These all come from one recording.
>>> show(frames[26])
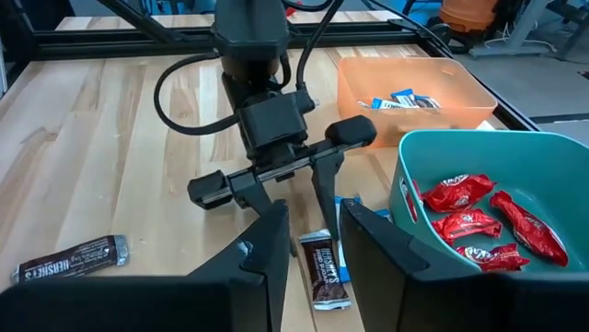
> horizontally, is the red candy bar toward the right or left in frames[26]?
right
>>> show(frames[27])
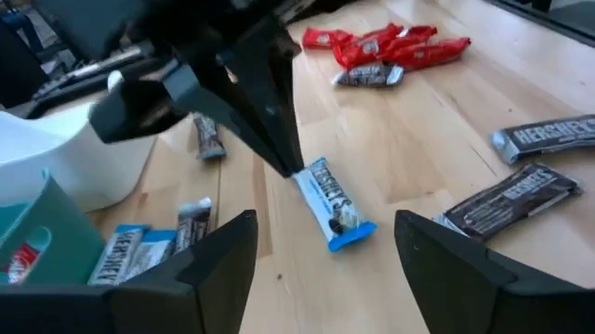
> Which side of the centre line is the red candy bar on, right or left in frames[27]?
right
